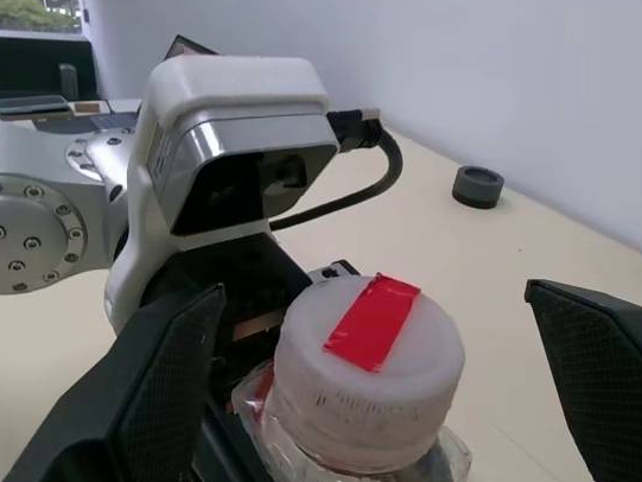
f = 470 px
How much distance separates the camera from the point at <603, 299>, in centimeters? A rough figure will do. 8
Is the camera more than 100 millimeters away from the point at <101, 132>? Yes.
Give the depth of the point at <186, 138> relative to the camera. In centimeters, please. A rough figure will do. 11
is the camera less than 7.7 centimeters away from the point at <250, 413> No.
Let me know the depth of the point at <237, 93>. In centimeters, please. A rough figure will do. 11
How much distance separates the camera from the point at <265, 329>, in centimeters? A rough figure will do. 15
